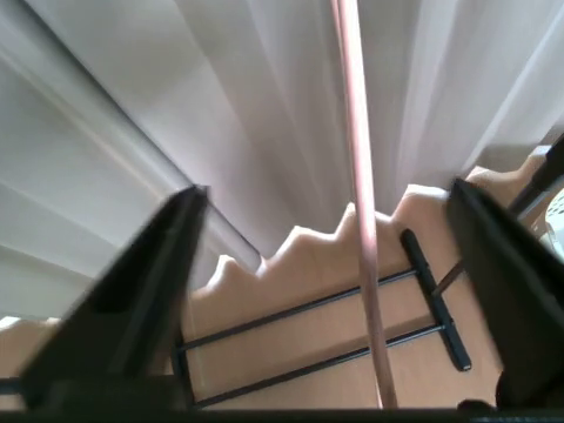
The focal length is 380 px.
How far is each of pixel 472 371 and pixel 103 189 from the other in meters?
0.98

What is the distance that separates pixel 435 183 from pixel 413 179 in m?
0.07

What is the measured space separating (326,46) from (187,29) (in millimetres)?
211

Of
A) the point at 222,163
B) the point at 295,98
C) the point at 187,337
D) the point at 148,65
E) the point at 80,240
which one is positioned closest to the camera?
the point at 148,65

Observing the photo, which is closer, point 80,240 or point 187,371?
point 80,240

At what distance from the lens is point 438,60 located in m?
0.70

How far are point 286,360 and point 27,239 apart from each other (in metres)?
0.70

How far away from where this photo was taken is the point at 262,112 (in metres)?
0.61

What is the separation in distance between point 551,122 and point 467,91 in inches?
13.49

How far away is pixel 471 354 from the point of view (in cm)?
100.3

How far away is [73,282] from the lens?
101.5 cm

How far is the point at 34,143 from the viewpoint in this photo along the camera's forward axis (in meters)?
0.53

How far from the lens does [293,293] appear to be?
1164 mm

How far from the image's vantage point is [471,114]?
0.82m

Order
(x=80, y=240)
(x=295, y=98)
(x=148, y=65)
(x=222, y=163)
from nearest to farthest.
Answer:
(x=148, y=65), (x=295, y=98), (x=222, y=163), (x=80, y=240)

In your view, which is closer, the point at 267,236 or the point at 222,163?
the point at 222,163

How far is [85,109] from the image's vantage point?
49.2cm

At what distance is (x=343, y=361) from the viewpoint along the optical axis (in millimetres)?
1055

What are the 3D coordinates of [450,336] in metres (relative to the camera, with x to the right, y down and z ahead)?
(0.450, 0.333, 1.006)

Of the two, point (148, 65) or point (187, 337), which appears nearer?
point (148, 65)

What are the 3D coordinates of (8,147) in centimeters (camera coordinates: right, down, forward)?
(-35.5, -8.4, 51.6)

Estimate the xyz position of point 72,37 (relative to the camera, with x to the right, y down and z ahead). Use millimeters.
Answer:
(-206, -172, 387)

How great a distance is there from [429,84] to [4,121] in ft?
2.24
